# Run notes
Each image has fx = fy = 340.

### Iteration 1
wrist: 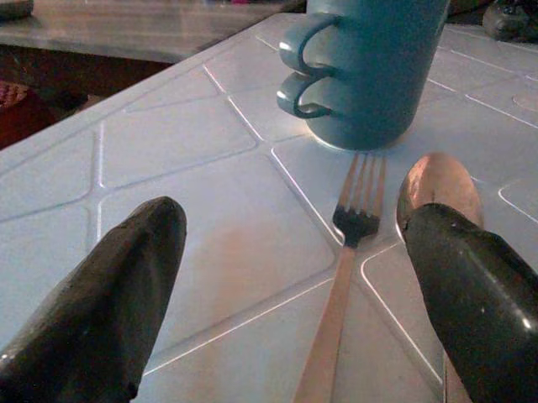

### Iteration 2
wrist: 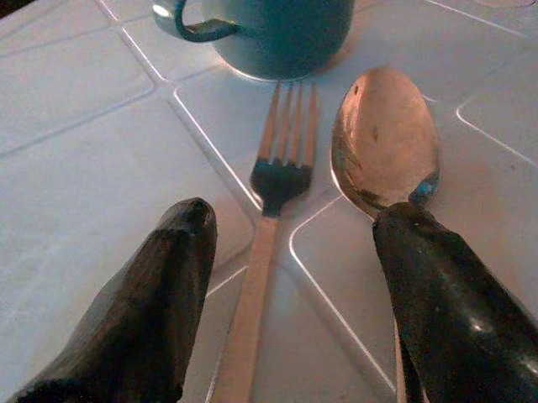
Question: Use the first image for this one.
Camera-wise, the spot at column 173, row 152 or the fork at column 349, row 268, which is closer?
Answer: the fork at column 349, row 268

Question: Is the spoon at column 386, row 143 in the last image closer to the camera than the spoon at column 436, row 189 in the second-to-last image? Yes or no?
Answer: yes

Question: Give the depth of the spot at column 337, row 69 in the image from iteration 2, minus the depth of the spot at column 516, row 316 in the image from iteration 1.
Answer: 12.2 cm

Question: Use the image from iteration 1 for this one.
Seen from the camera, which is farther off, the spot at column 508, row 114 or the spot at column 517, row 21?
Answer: the spot at column 517, row 21

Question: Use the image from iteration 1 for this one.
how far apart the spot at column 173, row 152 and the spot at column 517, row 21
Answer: 47.9 cm

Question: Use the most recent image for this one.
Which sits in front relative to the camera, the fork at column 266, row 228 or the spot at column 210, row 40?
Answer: the fork at column 266, row 228

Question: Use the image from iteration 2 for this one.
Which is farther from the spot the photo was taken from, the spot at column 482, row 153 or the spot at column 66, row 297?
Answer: the spot at column 482, row 153

